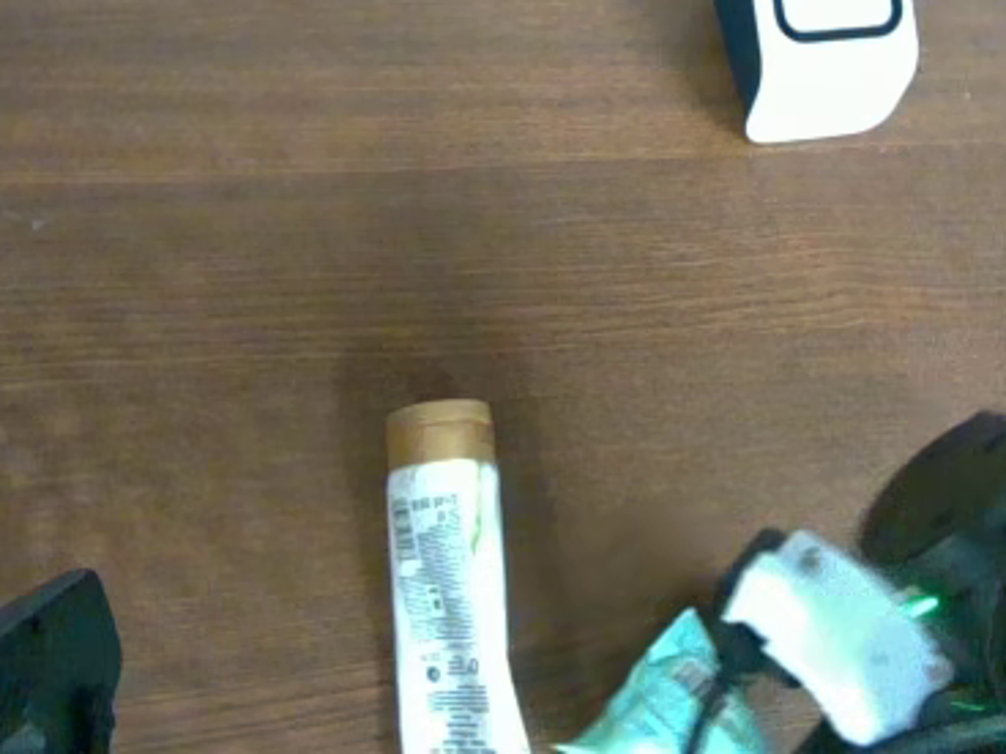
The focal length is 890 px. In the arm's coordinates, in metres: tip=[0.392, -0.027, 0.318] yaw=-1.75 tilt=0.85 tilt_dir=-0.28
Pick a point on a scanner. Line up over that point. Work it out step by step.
Scanner: pixel (818, 9)
Spot straight below the gripper: (477, 647)
Error right in the picture ≈ 0.161 m
Error up in the picture ≈ 0.309 m
Picture right, in the arm's axes = (cos(yaw), sin(yaw)) = (cos(-1.75), sin(-1.75)) = (-0.178, -0.984)
Picture up, in the arm's axes = (-sin(yaw), cos(yaw)) = (0.984, -0.178)
Move = error right × picture right + error up × picture up = 0.161 × (-0.178, -0.984) + 0.309 × (0.984, -0.178) = (0.275, -0.213) m
New position = tip + move = (0.392, -0.027) + (0.275, -0.213) = (0.667, -0.240) m
Length of the move = √(0.275² + (-0.213)²) = 0.348 m
Already lined up (within 0.02 m)? 0.348 ≥ 0.02, so no
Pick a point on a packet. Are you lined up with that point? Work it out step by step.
Packet: pixel (646, 706)
Spot straight below the gripper: (477, 647)
Error right in the picture ≈ 0.069 m
Error up in the picture ≈ -0.022 m
Picture right, in the arm's axes = (cos(yaw), sin(yaw)) = (cos(-1.75), sin(-1.75)) = (-0.178, -0.984)
Picture up, in the arm's axes = (-sin(yaw), cos(yaw)) = (0.984, -0.178)
Move = error right × picture right + error up × picture up = 0.069 × (-0.178, -0.984) + (-0.022) × (0.984, -0.178) = (-0.034, -0.064) m
New position = tip + move = (0.392, -0.027) + (-0.034, -0.064) = (0.358, -0.091) m
Length of the move = √((-0.034)² + (-0.064)²) = 0.072 m
Lined up (within 0.02 m)? 0.072 ≥ 0.02, so no
